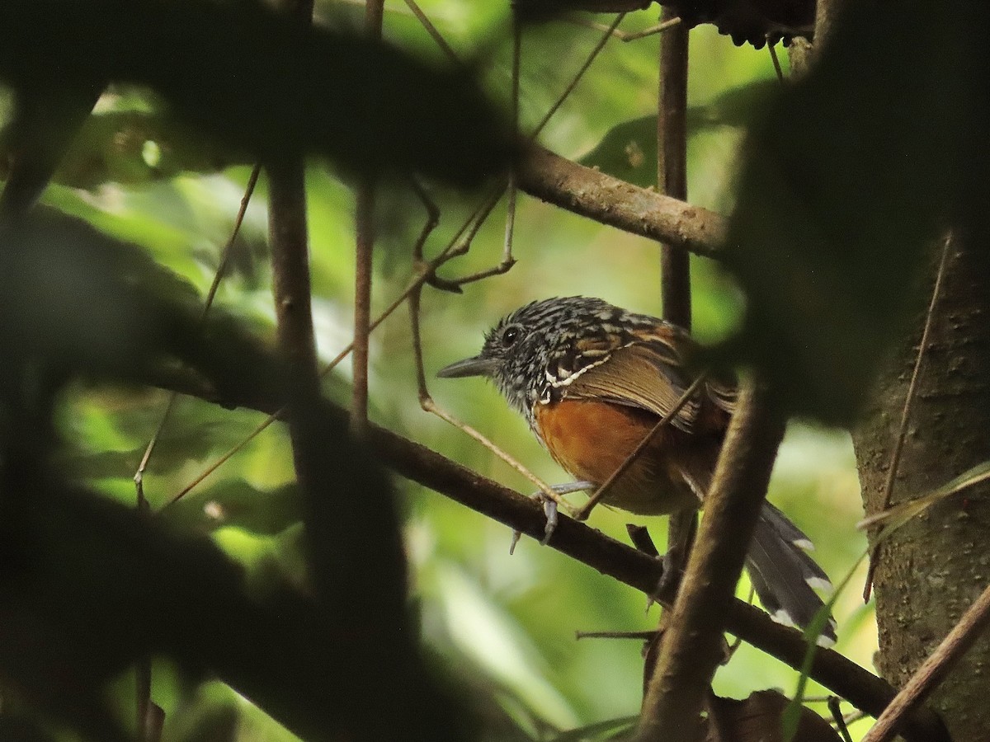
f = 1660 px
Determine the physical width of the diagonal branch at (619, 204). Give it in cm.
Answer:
Roughly 1.3 centimetres
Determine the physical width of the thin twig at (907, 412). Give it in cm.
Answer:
Roughly 0.2 centimetres
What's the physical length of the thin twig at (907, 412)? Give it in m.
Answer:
Roughly 0.103 metres
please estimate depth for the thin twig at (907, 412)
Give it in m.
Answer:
Roughly 0.459 metres
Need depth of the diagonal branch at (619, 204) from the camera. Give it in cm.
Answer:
Roughly 47.5 centimetres
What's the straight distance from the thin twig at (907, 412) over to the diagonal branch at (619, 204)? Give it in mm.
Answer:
Roughly 100 millimetres
